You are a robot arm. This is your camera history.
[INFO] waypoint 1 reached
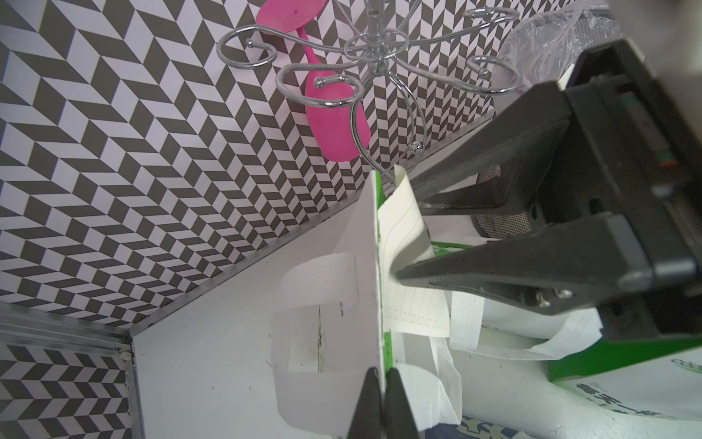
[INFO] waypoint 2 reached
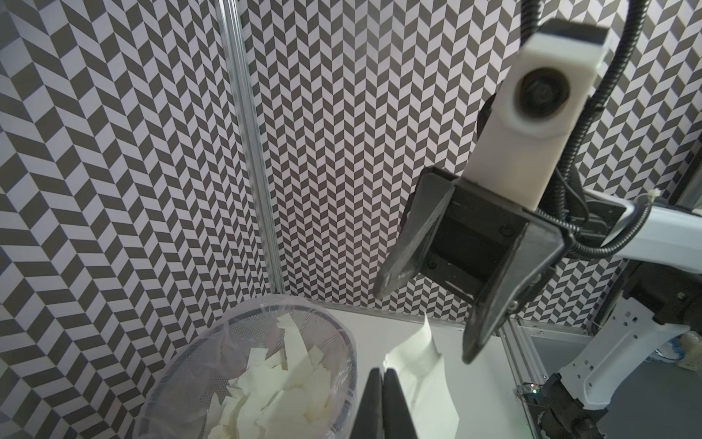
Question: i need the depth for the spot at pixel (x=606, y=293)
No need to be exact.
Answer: Roughly 66 centimeters from the viewpoint.

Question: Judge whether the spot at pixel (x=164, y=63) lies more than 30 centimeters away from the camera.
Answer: yep

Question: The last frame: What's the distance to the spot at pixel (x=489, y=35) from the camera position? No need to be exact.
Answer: Depth: 48 centimeters.

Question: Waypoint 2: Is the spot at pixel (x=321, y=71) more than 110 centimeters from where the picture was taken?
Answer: nope

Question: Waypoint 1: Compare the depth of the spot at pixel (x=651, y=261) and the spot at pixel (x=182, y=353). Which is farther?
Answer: The spot at pixel (x=182, y=353) is more distant.

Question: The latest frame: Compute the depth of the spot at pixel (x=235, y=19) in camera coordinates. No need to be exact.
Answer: 50 centimeters, roughly.

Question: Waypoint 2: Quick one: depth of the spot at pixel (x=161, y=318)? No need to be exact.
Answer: 44 centimeters from the camera.

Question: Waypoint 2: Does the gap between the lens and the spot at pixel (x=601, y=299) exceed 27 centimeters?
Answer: yep

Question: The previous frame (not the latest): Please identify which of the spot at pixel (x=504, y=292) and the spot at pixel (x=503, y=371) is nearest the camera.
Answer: The spot at pixel (x=504, y=292) is in front.

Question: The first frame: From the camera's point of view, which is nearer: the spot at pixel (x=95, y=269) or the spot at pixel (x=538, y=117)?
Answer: It looks like the spot at pixel (x=538, y=117) is nearer.

